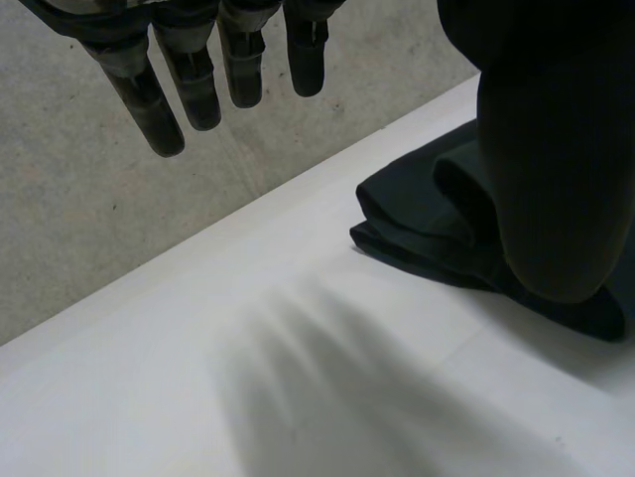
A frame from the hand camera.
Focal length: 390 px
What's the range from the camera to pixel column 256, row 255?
It's about 42.9 cm away.
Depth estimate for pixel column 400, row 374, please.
It's roughly 19.6 cm from the lens.
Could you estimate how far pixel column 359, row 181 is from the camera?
Its depth is about 50.8 cm.
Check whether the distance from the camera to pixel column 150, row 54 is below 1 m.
yes
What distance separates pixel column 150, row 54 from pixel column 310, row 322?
I get 51.9 cm.
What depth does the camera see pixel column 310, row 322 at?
About 26.8 cm from the camera.
